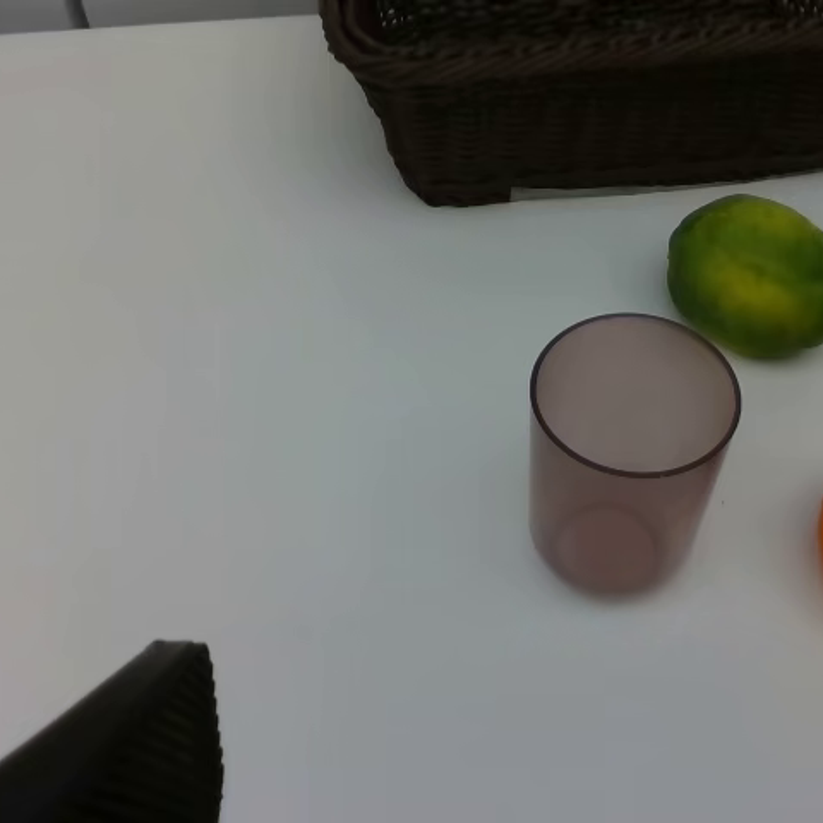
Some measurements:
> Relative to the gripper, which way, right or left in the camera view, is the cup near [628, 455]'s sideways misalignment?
right
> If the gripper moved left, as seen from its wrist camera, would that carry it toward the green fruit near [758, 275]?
no
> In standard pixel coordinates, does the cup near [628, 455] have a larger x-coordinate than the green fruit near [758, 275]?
no
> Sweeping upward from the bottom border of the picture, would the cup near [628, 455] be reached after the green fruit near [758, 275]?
no
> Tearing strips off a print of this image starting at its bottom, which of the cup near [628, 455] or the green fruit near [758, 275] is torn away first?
the cup
